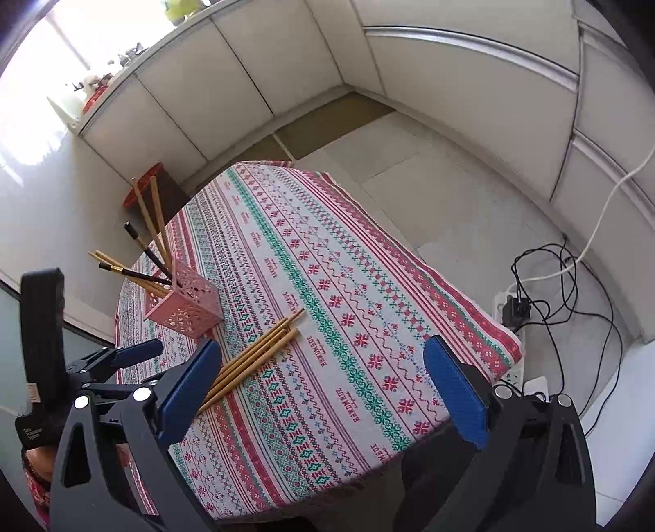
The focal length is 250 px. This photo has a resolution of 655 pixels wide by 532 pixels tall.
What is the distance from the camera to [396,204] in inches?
26.13

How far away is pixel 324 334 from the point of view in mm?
282

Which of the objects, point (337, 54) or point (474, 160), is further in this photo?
point (337, 54)

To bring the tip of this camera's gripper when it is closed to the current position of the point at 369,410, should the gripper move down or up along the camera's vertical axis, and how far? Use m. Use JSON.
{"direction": "down", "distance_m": 0.105}

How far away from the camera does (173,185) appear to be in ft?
3.107

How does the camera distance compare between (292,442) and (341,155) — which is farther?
(341,155)

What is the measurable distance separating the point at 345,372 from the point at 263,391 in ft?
0.346

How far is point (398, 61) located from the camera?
57.7 cm

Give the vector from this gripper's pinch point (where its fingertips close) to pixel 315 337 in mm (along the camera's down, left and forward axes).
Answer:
(41, 11, 156)

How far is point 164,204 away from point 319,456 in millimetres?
1099

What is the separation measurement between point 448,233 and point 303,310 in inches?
17.56

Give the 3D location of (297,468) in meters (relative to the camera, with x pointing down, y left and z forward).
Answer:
(0.218, 0.028, 0.213)

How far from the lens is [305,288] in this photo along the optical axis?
0.321 metres

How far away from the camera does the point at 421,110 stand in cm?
68.8

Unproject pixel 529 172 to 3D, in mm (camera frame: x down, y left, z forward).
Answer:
(-231, -489, 414)

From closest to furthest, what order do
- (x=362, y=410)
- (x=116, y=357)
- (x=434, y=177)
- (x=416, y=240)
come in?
(x=116, y=357) < (x=362, y=410) < (x=416, y=240) < (x=434, y=177)

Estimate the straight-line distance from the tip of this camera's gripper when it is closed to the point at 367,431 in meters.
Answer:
0.156

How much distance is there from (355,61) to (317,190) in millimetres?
862

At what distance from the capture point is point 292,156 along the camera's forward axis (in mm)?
985

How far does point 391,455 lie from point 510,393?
0.631 feet

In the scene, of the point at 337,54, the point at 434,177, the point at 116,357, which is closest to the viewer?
the point at 116,357

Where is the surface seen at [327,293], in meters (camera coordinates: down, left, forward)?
(0.028, -0.005, 0.306)

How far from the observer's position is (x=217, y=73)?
2.579 ft

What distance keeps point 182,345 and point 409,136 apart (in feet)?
3.024

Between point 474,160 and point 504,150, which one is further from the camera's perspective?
point 474,160

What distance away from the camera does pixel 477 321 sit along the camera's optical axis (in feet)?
0.769

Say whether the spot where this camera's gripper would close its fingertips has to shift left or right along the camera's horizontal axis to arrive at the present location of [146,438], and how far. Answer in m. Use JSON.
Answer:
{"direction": "left", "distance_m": 0.049}
